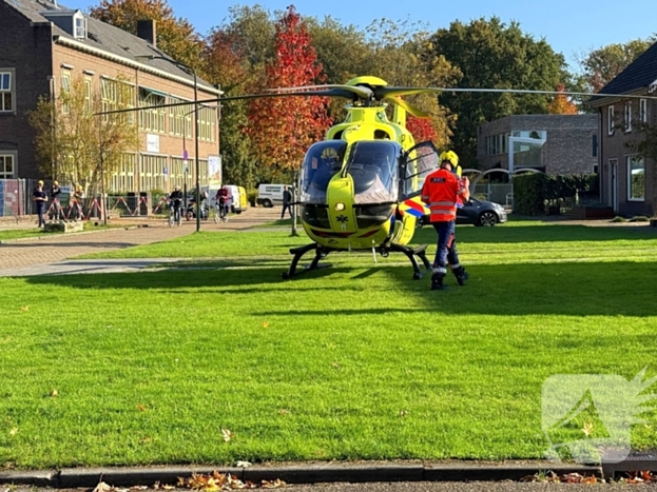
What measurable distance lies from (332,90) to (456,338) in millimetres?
9830

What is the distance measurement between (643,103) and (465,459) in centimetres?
3994

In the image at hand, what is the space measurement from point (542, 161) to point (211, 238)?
152ft

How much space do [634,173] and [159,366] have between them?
38.9 meters

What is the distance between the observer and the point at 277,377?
8.45 metres

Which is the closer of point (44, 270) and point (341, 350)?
point (341, 350)

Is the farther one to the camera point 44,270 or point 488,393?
point 44,270

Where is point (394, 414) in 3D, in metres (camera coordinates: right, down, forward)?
(0.51, 1.28, 7.18)

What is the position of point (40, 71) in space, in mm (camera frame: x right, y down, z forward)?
(-14768, -8981, 48580)

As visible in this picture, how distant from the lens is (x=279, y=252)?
2461 centimetres

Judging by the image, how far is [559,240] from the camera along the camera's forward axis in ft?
91.9

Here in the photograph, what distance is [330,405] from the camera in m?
7.45

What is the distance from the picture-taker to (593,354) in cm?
912

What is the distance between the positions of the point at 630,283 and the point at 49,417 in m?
10.5

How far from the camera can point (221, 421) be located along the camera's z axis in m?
7.05

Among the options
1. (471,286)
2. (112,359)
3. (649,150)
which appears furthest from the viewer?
(649,150)

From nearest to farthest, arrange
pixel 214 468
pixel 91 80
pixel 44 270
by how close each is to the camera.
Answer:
pixel 214 468 < pixel 44 270 < pixel 91 80

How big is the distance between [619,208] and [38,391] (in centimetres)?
4141

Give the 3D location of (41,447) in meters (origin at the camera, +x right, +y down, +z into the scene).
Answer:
(-1.99, 1.40, 6.57)

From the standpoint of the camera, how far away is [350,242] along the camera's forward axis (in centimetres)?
1679

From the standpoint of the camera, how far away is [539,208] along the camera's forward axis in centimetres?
5130

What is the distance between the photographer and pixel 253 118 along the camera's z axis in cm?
5852

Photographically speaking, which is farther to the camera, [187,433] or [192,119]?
[192,119]
